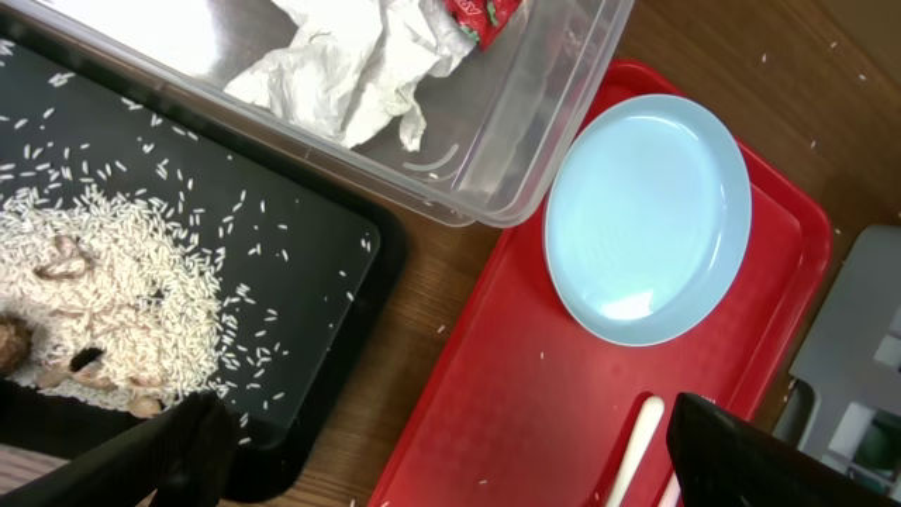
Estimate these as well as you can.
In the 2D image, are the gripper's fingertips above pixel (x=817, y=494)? Yes.
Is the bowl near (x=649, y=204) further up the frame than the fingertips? Yes.
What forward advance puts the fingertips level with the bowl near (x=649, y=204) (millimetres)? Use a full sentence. To be level with the bowl near (x=649, y=204), the gripper must still advance 264 mm.
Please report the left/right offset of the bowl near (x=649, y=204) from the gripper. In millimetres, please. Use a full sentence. Centering the tool tip on the bowl near (x=649, y=204) calls for a sideways translation of 154 mm to the right.
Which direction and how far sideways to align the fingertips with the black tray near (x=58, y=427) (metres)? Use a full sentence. The horizontal offset in the image from the tool tip to the black tray near (x=58, y=427) is 0.217 m to the left.
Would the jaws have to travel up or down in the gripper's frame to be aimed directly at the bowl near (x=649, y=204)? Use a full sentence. For pointing at the bowl near (x=649, y=204), the required vertical shift in gripper coordinates is down.
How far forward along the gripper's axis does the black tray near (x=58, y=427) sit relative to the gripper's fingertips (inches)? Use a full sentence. The black tray near (x=58, y=427) lies ahead of the gripper tips, along the gripper axis, by 4.4 in.
